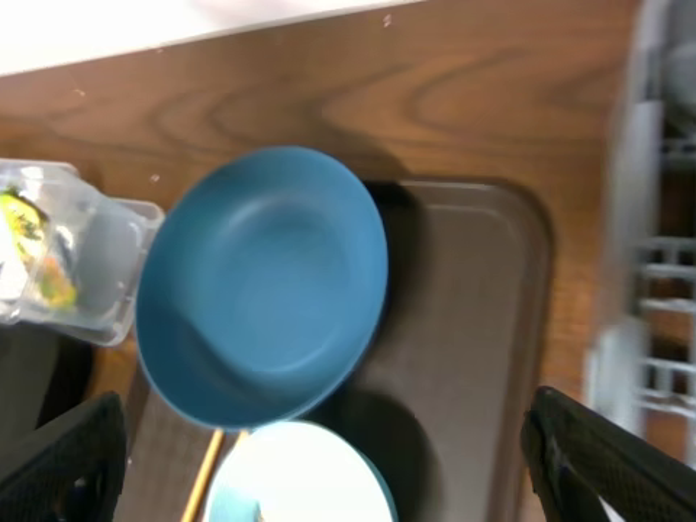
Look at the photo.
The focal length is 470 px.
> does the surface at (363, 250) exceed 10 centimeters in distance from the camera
yes
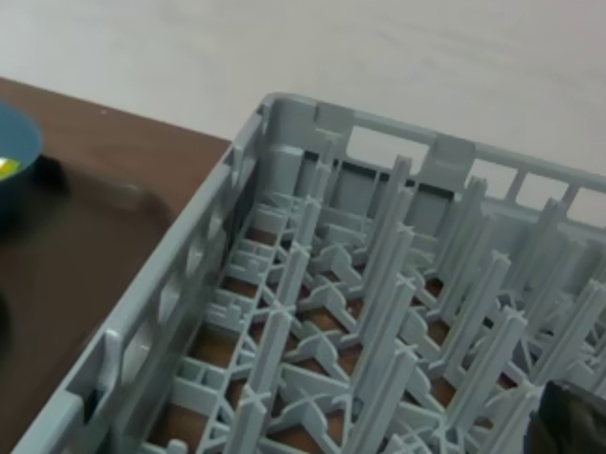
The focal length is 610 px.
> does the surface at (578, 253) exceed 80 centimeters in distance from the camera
no
